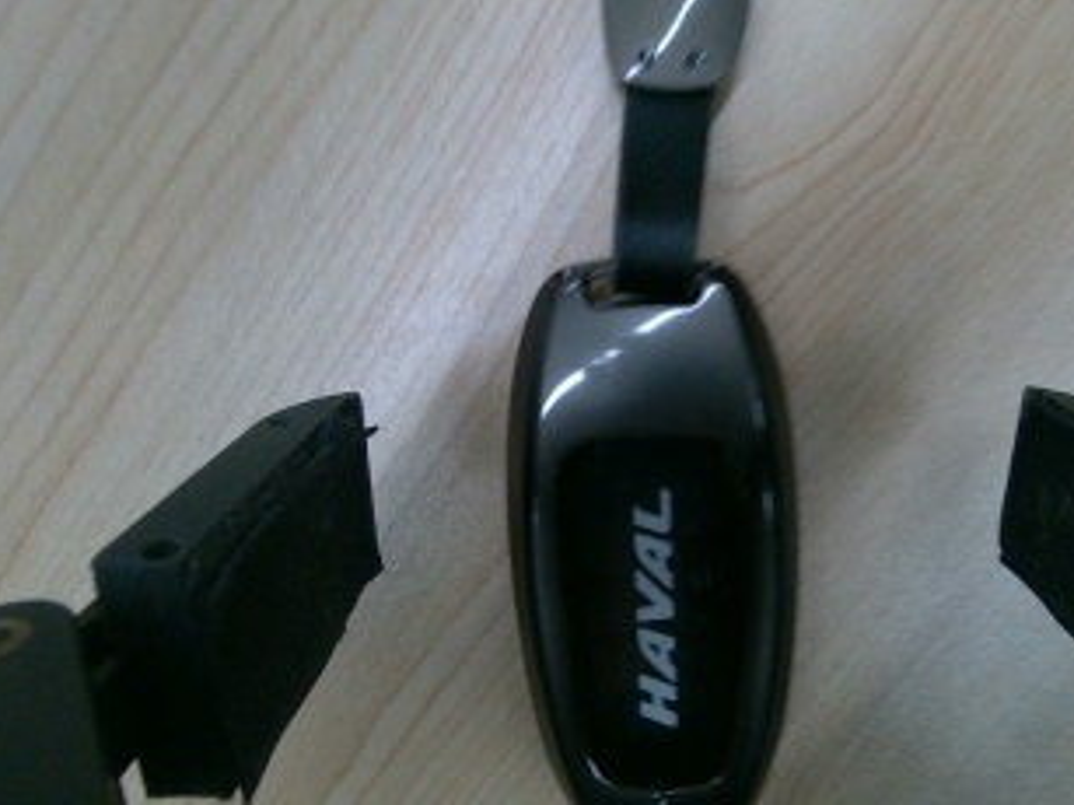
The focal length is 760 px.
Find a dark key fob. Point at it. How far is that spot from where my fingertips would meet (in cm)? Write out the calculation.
Where the fingertips would meet: at (677, 428), depth ≈ 11.2 cm
Dark key fob: at (652, 484), depth ≈ 10.5 cm
Forward = object depth − fingertip depth = 10.5 − 11.2 = -0.7 cm
Right of the fingertips ≈ -0.4 cm
Down from the fingertips ≈ 0.7 cm
Distance = √(forward² + right² + down²) = √((-0.7)² + (-0.4)² + 0.7²) = 1.1 cm
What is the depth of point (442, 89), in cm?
11.3
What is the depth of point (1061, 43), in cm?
10.9
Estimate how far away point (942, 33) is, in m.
0.109
